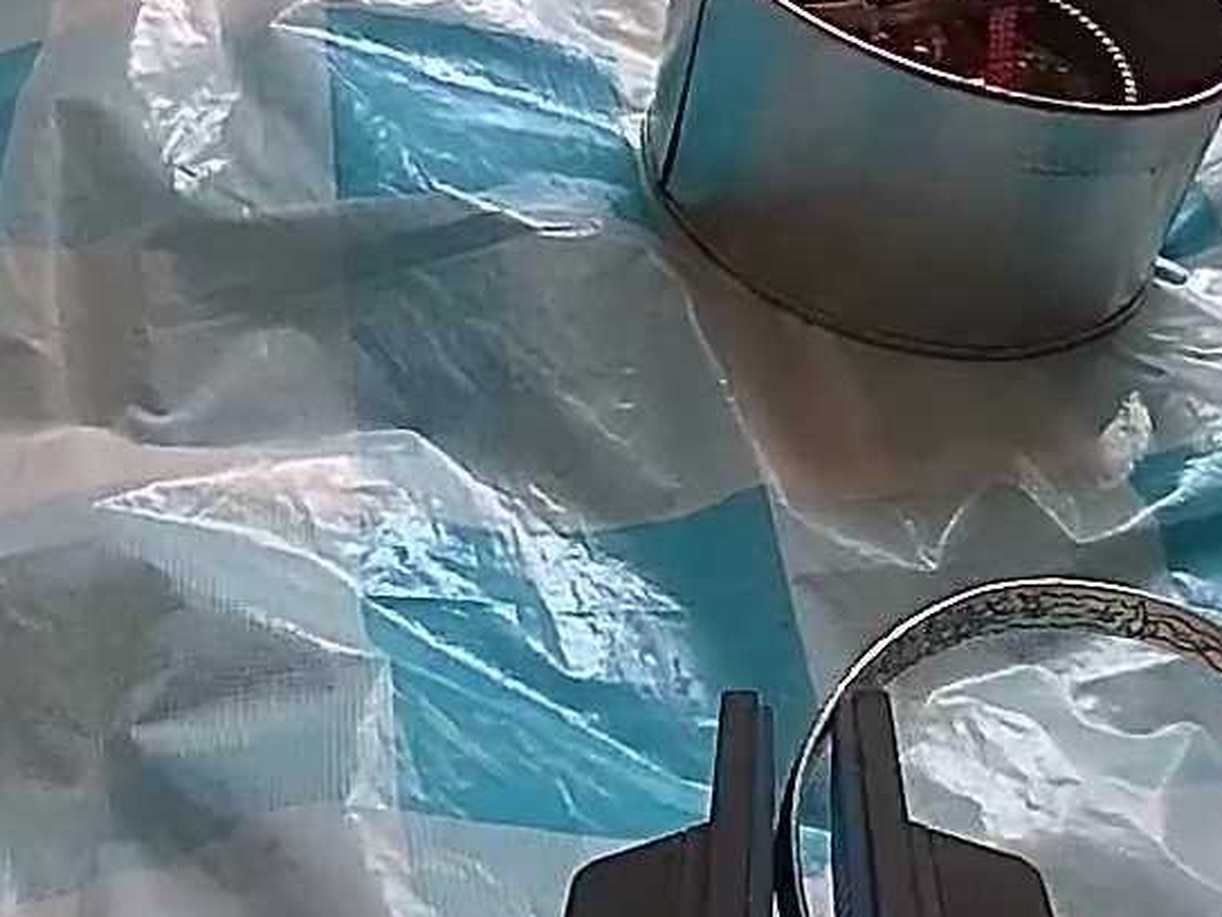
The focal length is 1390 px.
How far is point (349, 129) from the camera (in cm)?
21.2
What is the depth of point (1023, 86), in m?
0.244
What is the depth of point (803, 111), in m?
0.203
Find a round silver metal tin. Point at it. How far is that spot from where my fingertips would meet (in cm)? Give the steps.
Where the fingertips would meet: at (775, 749), depth ≈ 13.1 cm
Round silver metal tin: at (940, 138), depth ≈ 19.7 cm
Forward = object depth - fingertip depth = 19.7 - 13.1 = 6.6 cm
Right of the fingertips ≈ 2.4 cm
Down from the fingertips ≈ -7.1 cm
Distance = √(forward² + right² + down²) = √(6.6² + 2.4² + (-7.1)²) = 10.0 cm
